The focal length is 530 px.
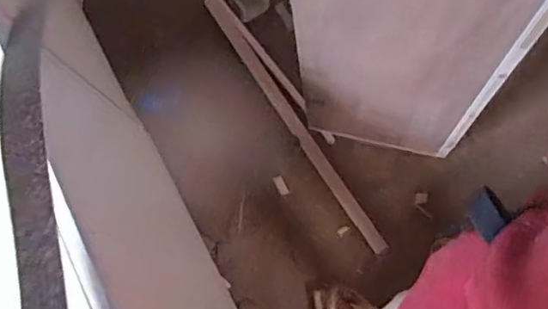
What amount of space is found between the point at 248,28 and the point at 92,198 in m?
0.715

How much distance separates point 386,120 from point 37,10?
3.259 ft

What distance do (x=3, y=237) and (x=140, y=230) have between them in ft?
2.549

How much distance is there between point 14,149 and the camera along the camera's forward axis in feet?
2.094

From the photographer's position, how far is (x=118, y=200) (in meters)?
1.425

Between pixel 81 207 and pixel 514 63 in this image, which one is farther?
pixel 81 207

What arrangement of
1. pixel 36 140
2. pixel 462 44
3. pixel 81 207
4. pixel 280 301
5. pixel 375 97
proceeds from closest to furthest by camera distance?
pixel 36 140, pixel 462 44, pixel 375 97, pixel 81 207, pixel 280 301

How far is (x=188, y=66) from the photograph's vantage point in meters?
1.674

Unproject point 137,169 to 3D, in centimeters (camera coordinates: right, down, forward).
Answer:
(-36.9, 3.9, 146.9)

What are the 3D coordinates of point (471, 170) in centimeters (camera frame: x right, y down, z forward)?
(59.5, 4.9, 158.3)

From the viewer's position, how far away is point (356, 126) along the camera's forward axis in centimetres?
158.5

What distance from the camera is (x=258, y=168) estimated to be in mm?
1598

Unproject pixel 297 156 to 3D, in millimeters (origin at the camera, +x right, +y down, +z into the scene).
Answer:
(72, 5, 1608)

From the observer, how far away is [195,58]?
169.0cm

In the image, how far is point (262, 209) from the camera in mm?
1571

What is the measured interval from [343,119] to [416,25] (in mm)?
763

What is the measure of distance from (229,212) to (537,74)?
1005 mm

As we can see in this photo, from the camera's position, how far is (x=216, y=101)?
5.440 feet

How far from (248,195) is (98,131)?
452 millimetres

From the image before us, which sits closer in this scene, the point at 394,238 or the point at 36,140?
the point at 36,140

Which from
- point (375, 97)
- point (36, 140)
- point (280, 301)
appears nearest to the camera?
point (36, 140)

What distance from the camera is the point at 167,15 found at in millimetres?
1711

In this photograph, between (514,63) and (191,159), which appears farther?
(191,159)
